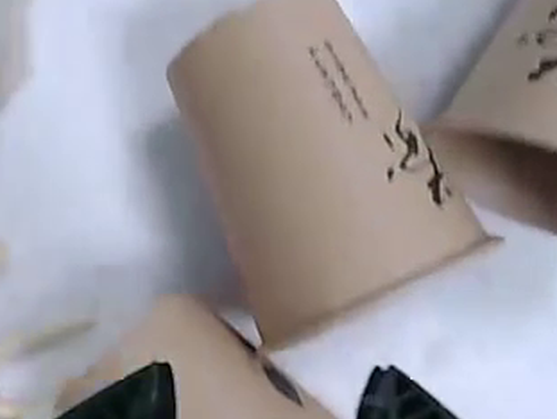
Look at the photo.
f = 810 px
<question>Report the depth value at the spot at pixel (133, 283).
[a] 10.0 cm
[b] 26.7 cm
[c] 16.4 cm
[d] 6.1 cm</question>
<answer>b</answer>
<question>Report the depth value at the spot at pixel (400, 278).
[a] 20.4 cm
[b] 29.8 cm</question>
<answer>a</answer>
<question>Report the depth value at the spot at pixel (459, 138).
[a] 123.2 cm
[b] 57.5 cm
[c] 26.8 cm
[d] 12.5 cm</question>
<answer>c</answer>
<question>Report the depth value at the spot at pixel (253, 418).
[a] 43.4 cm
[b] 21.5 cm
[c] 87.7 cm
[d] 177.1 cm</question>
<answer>b</answer>
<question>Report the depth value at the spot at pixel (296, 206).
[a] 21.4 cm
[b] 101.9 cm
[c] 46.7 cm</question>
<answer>a</answer>
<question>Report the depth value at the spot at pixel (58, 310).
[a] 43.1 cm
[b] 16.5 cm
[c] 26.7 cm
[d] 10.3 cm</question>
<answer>c</answer>
